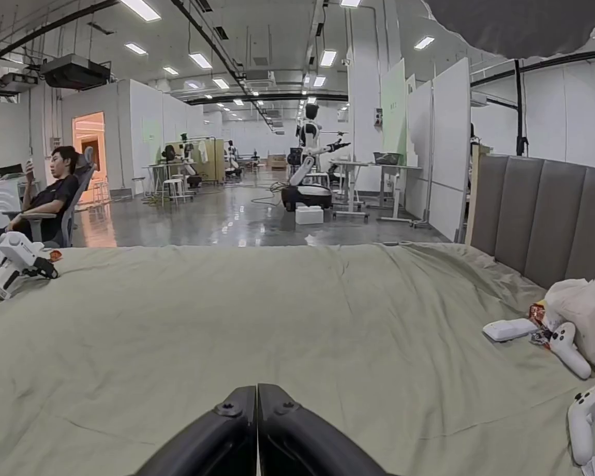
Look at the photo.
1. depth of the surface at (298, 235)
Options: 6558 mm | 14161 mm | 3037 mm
3037 mm
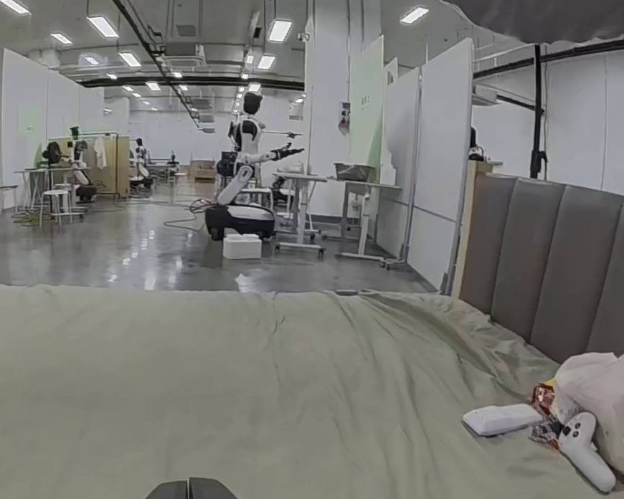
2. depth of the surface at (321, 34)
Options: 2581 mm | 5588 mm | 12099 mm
5588 mm
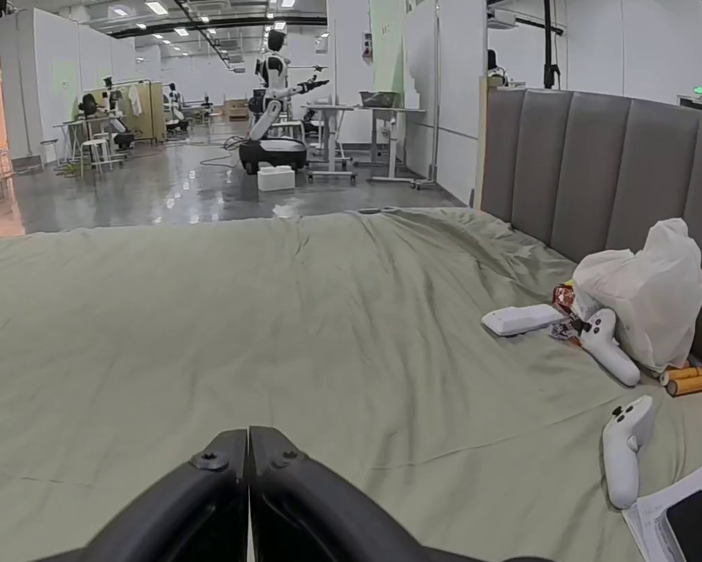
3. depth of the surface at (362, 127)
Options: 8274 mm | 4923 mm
4923 mm
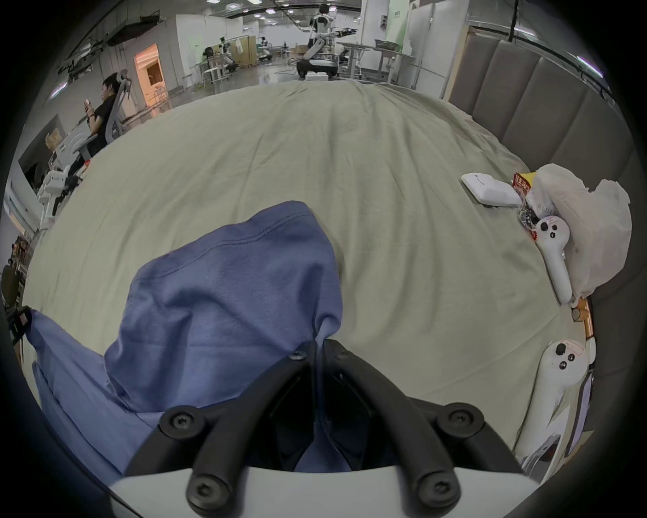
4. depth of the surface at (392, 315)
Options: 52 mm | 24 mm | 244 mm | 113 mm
113 mm
